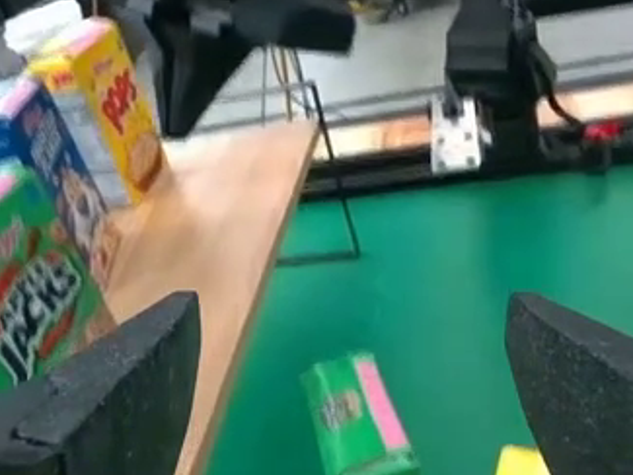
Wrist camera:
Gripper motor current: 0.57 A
Work out how far the spot at (484, 279) is from the green box near (361, 433). Answer in centimetres. Number only.
28.5
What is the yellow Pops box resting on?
The wooden board
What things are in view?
Cereal boxes, a wooden board, a green surface, gripper fingers, robot equipment
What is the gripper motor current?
0.57 A
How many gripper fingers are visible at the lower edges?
There are two gripper fingers.
